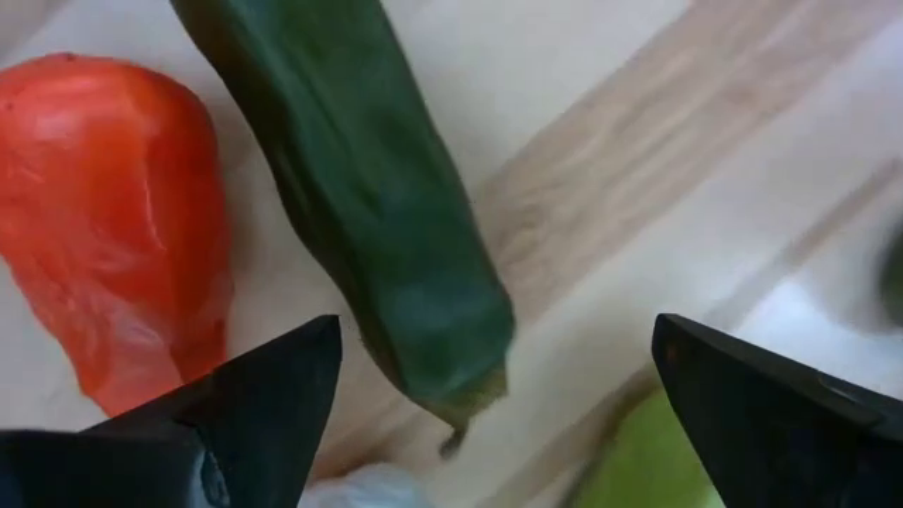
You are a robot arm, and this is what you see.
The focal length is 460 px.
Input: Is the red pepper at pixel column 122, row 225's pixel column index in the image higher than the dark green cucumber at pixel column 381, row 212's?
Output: No
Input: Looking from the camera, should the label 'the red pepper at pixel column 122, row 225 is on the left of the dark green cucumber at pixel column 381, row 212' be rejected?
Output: No
